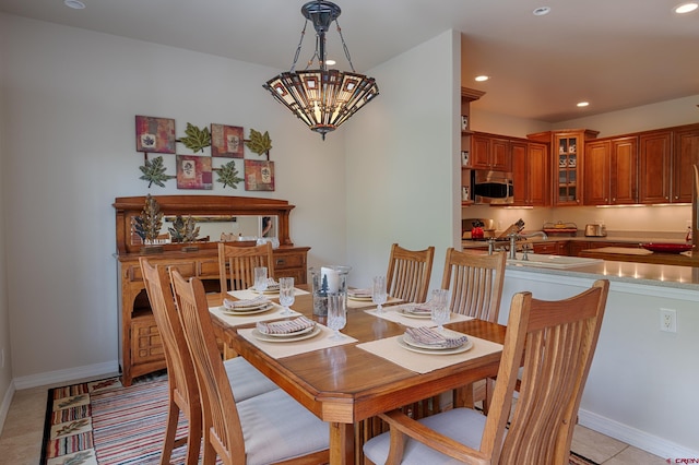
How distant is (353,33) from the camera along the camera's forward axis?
3420 mm

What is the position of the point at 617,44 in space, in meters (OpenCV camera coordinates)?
(2.35, -1.65, 3.64)

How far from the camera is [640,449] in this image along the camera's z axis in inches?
91.4

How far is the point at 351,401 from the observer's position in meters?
1.18

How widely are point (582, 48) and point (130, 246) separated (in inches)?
170

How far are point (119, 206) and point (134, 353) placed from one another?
45.9 inches

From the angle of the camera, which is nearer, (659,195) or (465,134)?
(465,134)

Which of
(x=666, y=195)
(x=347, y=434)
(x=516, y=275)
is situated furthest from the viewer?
(x=666, y=195)

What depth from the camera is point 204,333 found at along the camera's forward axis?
1.32 meters

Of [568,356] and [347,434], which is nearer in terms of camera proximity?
[568,356]

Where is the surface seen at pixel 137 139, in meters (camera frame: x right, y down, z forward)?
(-1.83, -0.80, 3.56)

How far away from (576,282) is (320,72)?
2034 mm

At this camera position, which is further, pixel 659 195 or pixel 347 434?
pixel 659 195

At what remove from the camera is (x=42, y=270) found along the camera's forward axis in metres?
3.24

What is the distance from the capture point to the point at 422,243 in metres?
3.77

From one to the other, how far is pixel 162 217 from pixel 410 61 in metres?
2.63

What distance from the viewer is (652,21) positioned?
126 inches

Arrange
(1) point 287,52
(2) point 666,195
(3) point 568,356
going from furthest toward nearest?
1. (2) point 666,195
2. (1) point 287,52
3. (3) point 568,356

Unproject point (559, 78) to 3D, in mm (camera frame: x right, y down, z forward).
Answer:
(2326, -1710, 4590)

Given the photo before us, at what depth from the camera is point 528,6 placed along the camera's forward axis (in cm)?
296

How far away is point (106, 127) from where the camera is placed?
136 inches

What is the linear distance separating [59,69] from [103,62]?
320 millimetres

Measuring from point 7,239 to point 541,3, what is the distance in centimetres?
426
